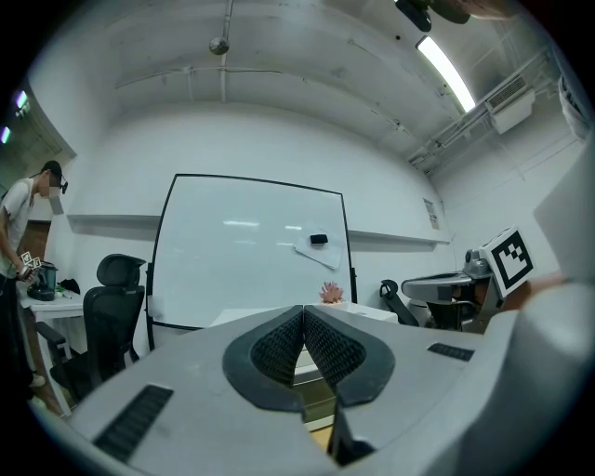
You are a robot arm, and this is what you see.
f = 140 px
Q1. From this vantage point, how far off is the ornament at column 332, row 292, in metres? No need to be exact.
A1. The depth is 0.27 m.

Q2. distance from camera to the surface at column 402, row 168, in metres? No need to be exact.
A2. It's 1.87 m away.

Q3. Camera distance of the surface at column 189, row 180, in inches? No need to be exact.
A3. 28 in or so.

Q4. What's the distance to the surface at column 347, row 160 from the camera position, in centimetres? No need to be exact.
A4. It's 140 cm away.

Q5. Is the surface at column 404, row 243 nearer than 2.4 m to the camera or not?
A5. Yes.

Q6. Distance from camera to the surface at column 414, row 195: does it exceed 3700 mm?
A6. No.

